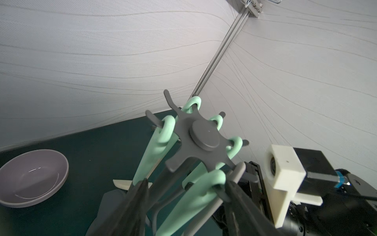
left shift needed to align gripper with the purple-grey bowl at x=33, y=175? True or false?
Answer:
true
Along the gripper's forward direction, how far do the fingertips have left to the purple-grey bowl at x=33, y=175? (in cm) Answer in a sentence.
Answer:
The gripper's remaining advance to be level with the purple-grey bowl at x=33, y=175 is 15.8 centimetres.
